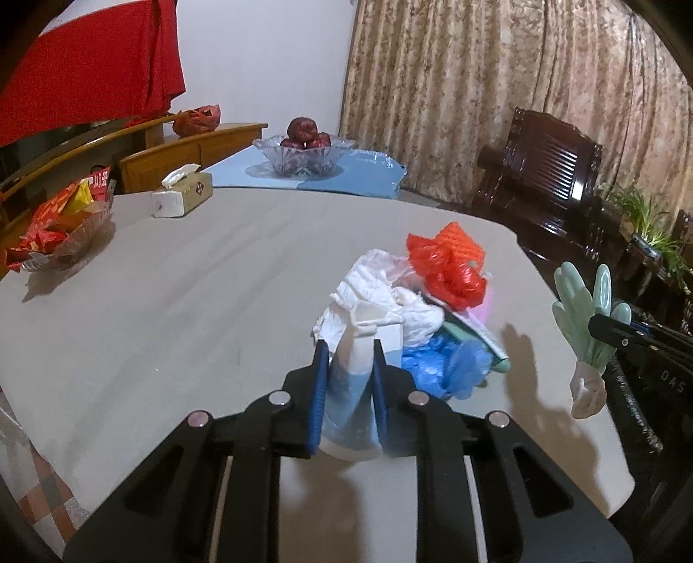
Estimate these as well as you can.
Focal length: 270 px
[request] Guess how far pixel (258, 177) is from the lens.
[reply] Estimated at 614 mm.
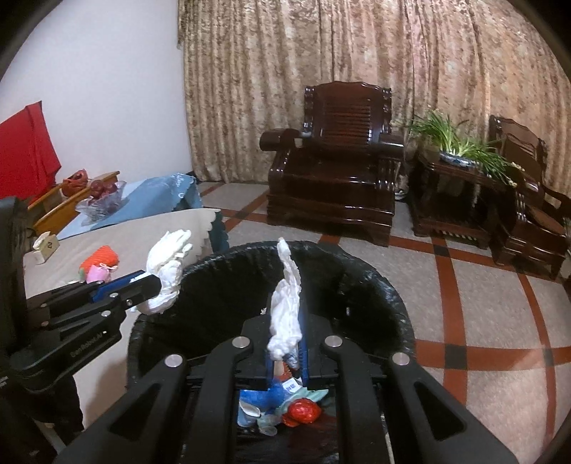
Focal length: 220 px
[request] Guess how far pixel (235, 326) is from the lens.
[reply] Estimated at 377 mm.
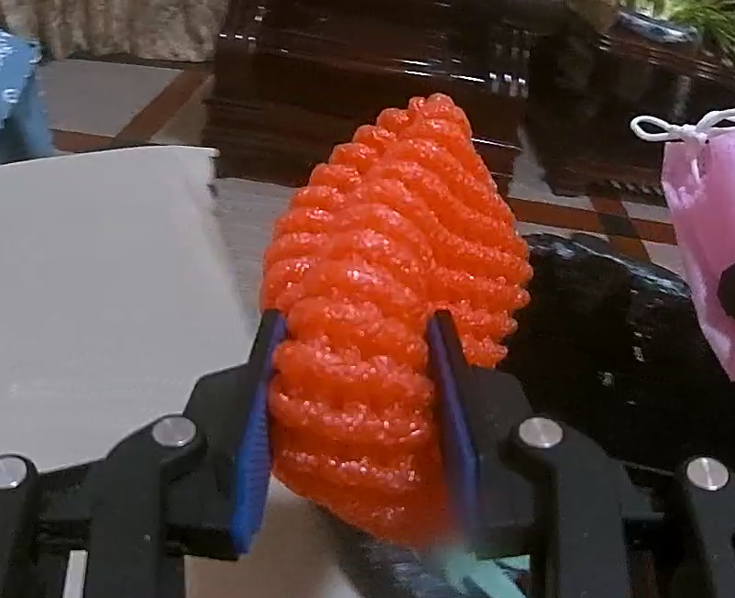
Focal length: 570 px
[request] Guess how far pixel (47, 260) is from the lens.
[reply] Estimated at 391 mm.
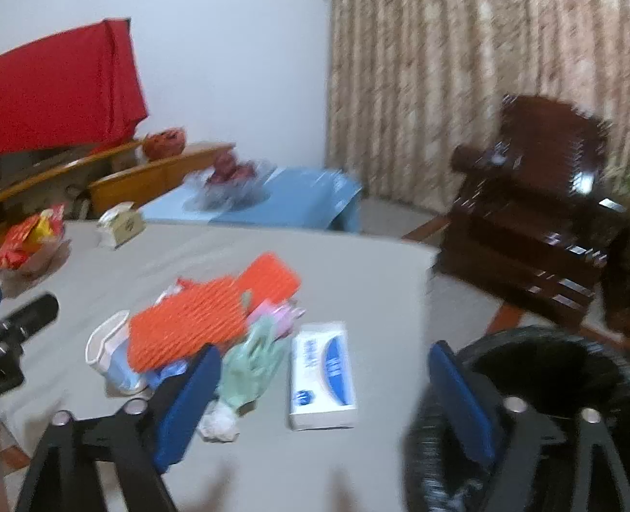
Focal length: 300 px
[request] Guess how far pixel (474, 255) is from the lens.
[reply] Estimated at 1204 mm.
